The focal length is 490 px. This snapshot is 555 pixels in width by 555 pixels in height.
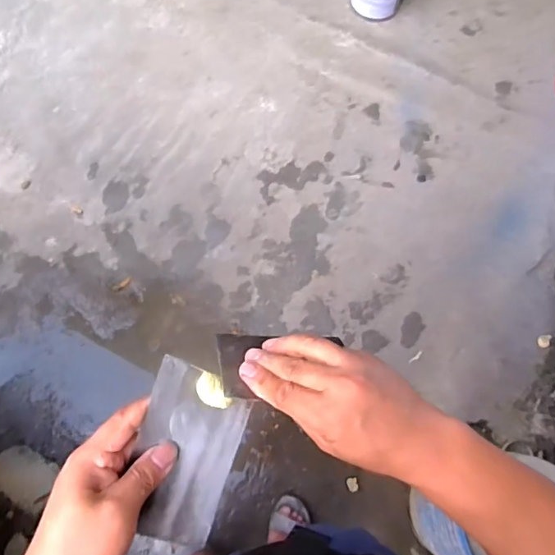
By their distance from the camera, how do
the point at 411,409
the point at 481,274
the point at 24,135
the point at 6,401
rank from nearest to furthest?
the point at 411,409, the point at 6,401, the point at 481,274, the point at 24,135

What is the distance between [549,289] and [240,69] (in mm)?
1144

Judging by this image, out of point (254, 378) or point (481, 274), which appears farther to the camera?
point (481, 274)

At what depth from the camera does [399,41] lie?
159.9 centimetres

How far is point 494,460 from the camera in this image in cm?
33.1

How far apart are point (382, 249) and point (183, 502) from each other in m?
1.138

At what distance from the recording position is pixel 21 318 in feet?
4.517

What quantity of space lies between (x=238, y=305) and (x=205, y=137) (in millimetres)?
521

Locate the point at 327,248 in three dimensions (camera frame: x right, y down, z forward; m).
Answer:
(0.144, -0.084, 1.417)

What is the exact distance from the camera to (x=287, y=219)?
4.722ft

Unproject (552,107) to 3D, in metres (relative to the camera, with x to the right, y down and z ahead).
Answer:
(0.844, -0.520, 1.510)

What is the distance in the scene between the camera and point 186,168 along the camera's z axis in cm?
147.9

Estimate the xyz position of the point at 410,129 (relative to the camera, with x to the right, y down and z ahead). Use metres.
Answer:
(0.397, -0.443, 1.471)

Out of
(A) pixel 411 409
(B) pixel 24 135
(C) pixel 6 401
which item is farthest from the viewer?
(B) pixel 24 135

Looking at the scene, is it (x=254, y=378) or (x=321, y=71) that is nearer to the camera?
(x=254, y=378)

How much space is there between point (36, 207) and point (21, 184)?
0.321ft

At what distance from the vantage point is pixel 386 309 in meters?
1.381

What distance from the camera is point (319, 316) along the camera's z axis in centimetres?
139.9

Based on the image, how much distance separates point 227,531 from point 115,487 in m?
1.012

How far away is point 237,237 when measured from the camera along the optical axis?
4.725ft

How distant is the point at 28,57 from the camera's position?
5.286 ft

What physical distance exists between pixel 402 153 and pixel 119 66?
3.023 feet
